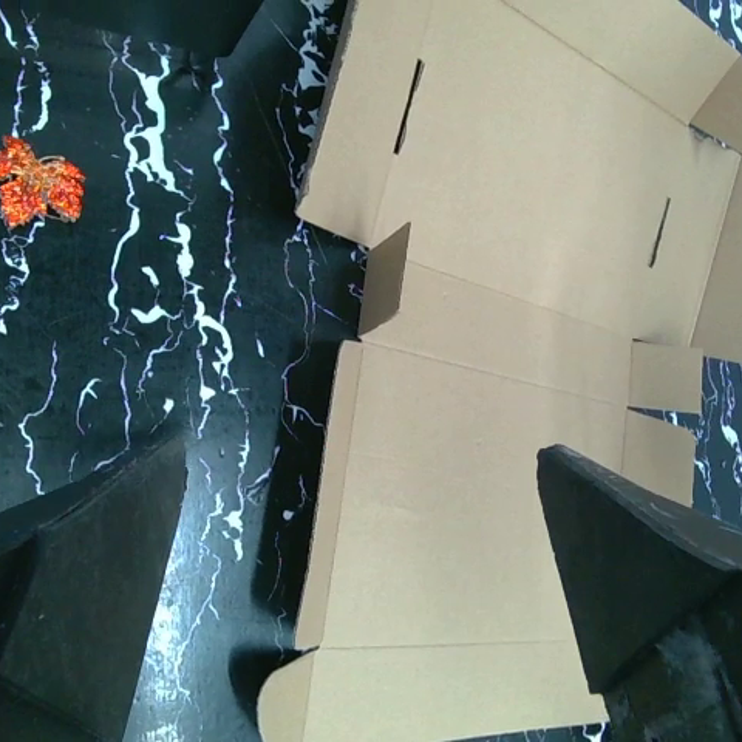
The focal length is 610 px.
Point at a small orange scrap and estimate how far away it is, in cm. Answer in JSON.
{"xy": [48, 181], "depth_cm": 28.7}
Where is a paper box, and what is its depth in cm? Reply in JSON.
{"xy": [574, 243], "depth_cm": 46.3}
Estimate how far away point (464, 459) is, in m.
0.406
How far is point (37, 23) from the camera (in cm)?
29.3
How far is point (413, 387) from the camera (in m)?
0.390
